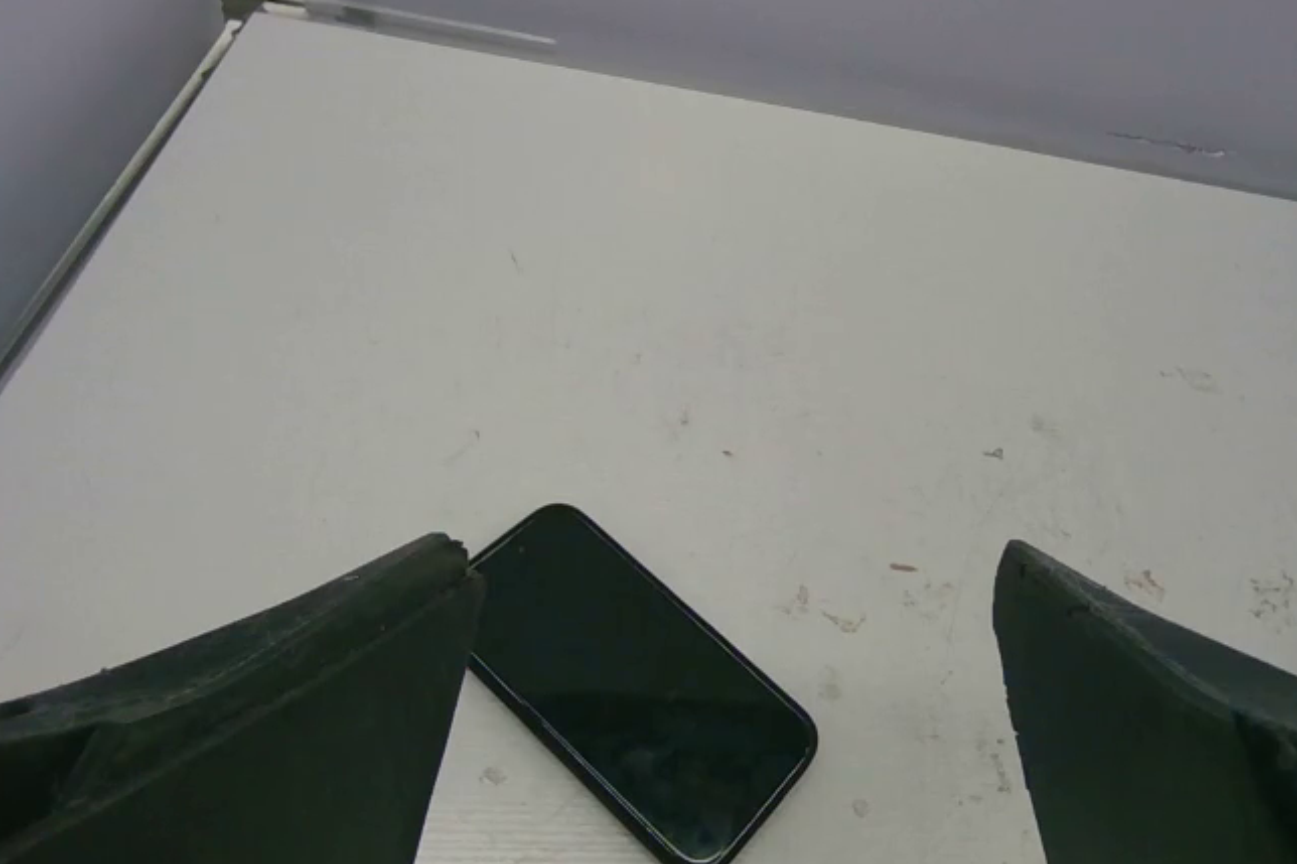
[request] the phone located at [681, 736] broader than 20 cm
1: Yes
2: No
[reply] 2
[request] Depth of the phone located at [681, 736] from the viewer?
1: 32.3 cm
2: 15.0 cm
3: 22.0 cm
[reply] 1
[request] If you measured the phone located at [681, 736] with a tape, what would you get along its longest side?
1: 10.3 cm
2: 7.1 cm
3: 14.9 cm
[reply] 3
